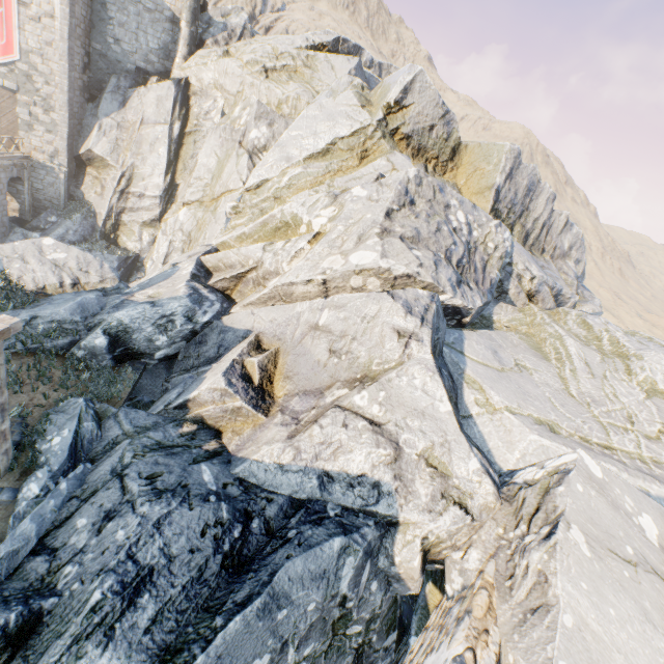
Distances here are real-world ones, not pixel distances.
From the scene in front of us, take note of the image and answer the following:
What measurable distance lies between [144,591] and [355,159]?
60.1ft

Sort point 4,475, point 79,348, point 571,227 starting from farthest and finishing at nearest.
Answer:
1. point 571,227
2. point 79,348
3. point 4,475

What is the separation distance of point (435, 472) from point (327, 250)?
6.52m

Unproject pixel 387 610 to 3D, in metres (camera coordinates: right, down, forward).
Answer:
(0.85, 4.28, 5.11)

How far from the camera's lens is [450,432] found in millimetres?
5586

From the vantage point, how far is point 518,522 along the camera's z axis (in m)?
4.49

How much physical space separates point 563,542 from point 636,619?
2.66 ft

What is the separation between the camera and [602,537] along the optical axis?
3.93m

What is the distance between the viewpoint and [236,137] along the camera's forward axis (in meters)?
20.3

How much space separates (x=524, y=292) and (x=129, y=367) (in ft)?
53.5

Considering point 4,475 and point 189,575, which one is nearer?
point 189,575

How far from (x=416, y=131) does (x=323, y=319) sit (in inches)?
580

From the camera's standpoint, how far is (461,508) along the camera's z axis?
4809 millimetres

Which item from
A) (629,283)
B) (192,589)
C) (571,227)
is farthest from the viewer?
(629,283)

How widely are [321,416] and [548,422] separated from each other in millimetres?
5323

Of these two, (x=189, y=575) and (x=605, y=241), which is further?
(x=605, y=241)

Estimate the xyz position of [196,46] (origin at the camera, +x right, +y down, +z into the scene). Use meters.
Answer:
(-10.42, -21.99, 25.55)

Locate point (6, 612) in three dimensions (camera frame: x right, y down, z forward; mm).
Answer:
(-3603, 3109, 3678)

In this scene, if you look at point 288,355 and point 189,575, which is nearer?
point 189,575

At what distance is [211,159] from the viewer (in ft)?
68.2

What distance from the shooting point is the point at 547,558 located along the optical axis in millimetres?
3764

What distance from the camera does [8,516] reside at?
18.0 feet

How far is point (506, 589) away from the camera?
3975mm
